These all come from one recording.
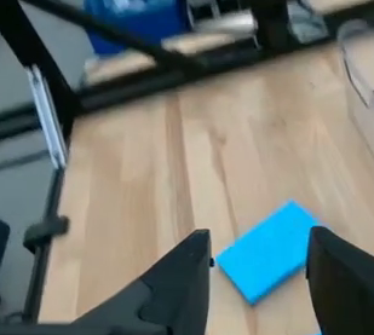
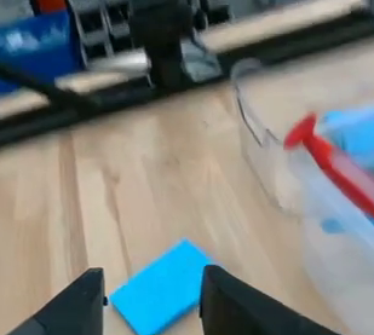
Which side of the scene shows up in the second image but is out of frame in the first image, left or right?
right
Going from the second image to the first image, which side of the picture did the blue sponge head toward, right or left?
right
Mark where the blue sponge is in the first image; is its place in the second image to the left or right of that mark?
left
